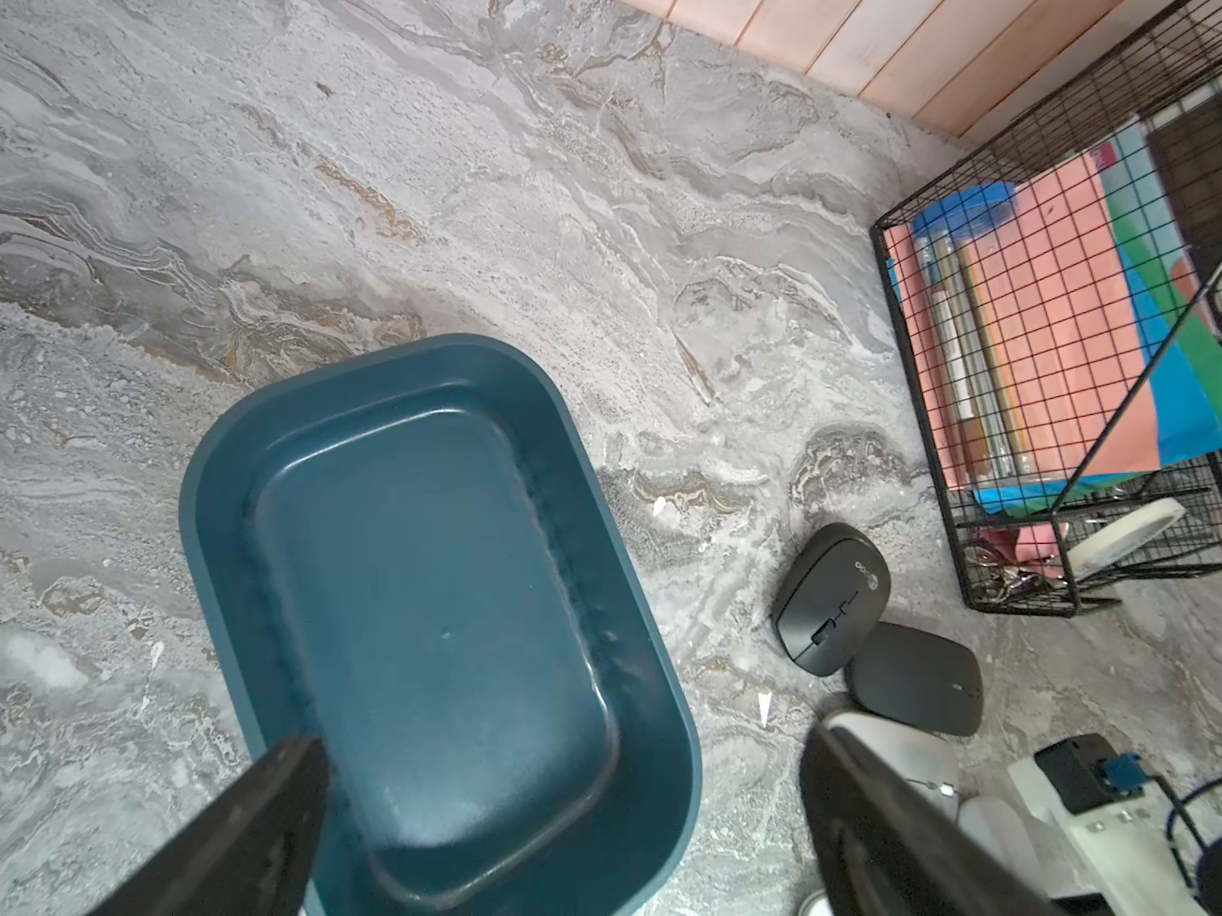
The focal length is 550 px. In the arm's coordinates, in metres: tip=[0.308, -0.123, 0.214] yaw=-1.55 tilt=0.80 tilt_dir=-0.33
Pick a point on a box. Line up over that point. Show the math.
Box: pixel (431, 600)
Going straight down, the gripper lands at: (433, 653)
Error right in the picture: about -0.003 m
Error up in the picture: about 0.024 m
Picture right, in the arm's axes = (cos(yaw), sin(yaw)) = (cos(-1.55), sin(-1.55)) = (0.021, -1.000)
Picture up, in the arm's axes = (-sin(yaw), cos(yaw)) = (1.000, 0.021)
Move = error right * picture right + error up * picture up = -0.003 * (0.021, -1.000) + 0.024 * (1.000, 0.021) = (0.024, 0.004) m
Target = tip + move = (0.308, -0.123) + (0.024, 0.004) = (0.332, -0.119) m
Distance to move = sqrt(0.024^2 + 0.004^2) = 0.024 m
Lined up already (within 0.02 m)? 0.024 >= 0.02, so no
